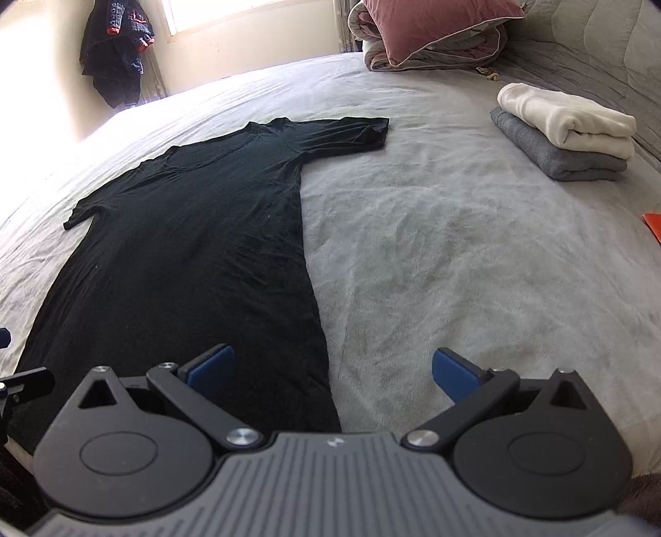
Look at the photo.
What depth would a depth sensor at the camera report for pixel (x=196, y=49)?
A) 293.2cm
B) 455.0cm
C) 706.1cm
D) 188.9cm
D
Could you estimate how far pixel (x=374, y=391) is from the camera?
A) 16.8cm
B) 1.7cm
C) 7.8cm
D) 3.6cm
A
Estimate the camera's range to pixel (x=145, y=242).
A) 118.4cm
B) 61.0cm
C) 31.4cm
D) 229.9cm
C
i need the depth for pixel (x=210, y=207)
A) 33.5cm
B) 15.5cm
A
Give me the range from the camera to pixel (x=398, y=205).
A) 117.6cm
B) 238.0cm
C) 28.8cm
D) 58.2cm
C
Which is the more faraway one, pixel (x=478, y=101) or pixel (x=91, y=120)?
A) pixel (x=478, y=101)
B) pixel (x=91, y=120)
B
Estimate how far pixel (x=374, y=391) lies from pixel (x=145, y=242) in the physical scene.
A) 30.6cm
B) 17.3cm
A
